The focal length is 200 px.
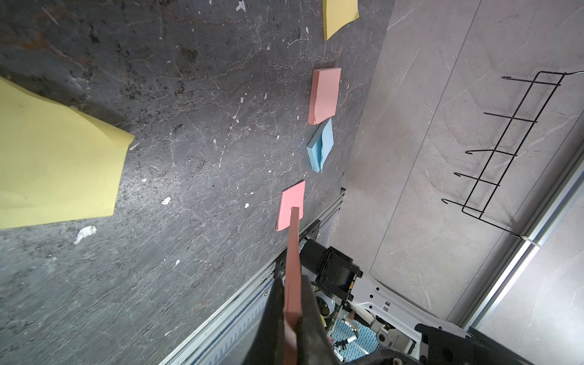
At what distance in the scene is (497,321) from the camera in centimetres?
57.4

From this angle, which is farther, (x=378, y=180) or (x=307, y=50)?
(x=378, y=180)

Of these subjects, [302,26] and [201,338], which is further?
[201,338]

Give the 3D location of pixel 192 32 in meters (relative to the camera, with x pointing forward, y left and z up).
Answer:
(0.146, 0.071, 0.095)

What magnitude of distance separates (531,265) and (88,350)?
0.838 m

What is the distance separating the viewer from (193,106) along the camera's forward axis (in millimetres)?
165

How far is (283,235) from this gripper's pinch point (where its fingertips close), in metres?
0.321

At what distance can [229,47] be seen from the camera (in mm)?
174

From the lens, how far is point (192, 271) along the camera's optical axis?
227 millimetres

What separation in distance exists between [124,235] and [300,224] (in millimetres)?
364

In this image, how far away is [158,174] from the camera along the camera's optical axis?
0.524 ft

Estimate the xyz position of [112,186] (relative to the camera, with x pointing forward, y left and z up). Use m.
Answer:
(0.135, 0.118, -0.007)

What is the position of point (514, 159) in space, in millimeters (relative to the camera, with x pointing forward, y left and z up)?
(492, -540, 32)

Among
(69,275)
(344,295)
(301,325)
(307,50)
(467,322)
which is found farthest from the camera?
(467,322)

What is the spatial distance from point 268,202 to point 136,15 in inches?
9.39

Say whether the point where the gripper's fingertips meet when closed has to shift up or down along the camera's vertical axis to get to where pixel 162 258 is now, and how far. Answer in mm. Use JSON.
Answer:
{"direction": "down", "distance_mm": 23}

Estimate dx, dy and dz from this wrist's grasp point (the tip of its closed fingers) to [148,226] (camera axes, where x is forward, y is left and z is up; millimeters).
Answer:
(72, 117, 11)

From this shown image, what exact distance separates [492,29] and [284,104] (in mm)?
564

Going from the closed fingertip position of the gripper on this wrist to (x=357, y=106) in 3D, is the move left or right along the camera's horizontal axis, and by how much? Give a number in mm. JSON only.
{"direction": "right", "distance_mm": 172}

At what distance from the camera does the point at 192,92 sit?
0.529 feet

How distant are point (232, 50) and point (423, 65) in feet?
1.926

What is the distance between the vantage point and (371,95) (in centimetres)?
63.9

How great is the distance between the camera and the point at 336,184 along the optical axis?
0.634 meters

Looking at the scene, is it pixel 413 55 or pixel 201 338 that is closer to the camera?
pixel 201 338

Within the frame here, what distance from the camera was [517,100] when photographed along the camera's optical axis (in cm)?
47.0

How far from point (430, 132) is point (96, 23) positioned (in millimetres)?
684

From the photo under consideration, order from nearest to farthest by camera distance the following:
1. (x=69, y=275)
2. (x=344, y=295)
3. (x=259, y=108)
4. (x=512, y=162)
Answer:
(x=69, y=275) < (x=259, y=108) < (x=344, y=295) < (x=512, y=162)
